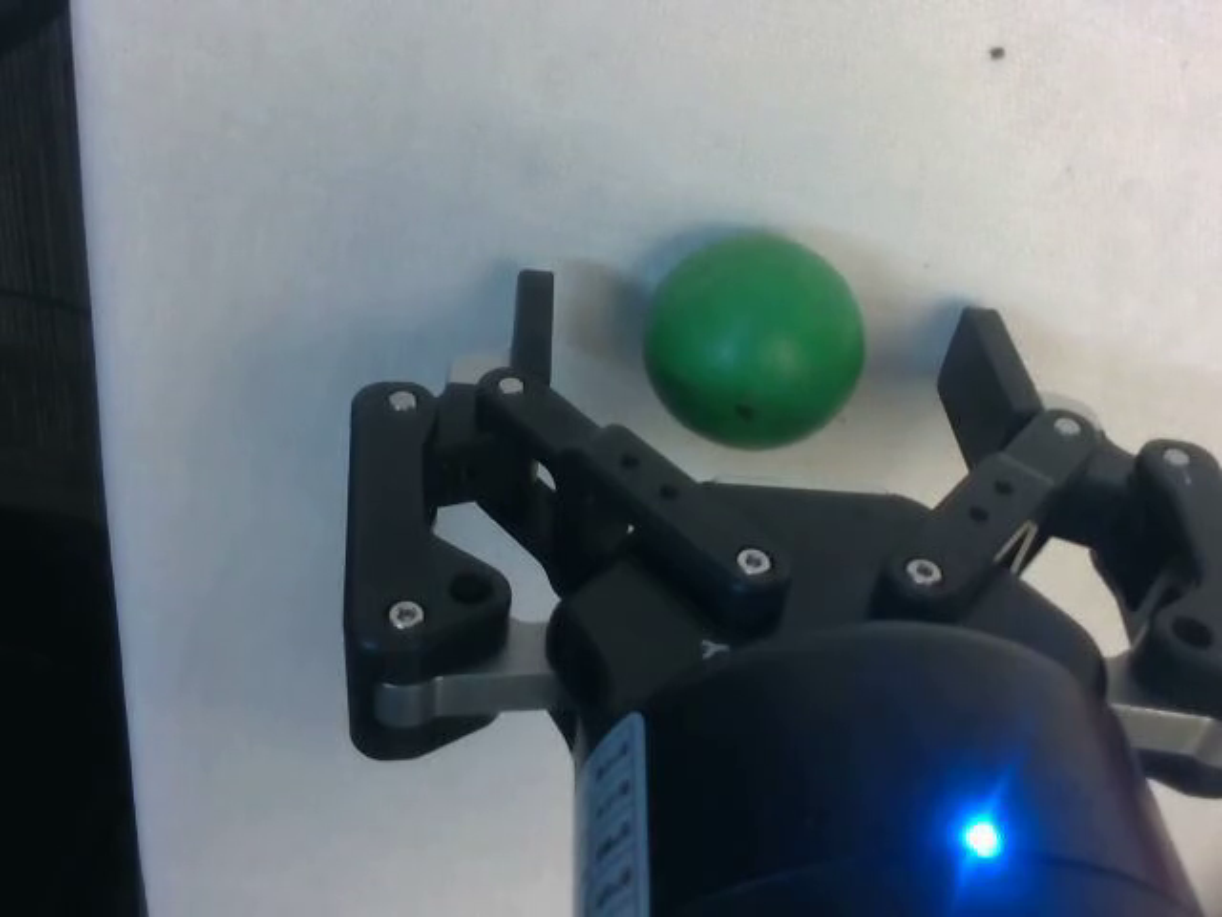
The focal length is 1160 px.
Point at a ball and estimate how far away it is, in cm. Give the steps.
Pixel: (753, 339)
Edges: (678, 265), (831, 418)
Size in pixels = √((831 - 678)² + (418 - 265)²) = 216 px
True size ≈ 4.2 cm
Depth = focal length · true size / size in pixels = 1160 · 4.2 / 216 = 22.6 cm
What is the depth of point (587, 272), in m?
0.251
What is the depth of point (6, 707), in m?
1.227
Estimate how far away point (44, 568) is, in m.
1.339
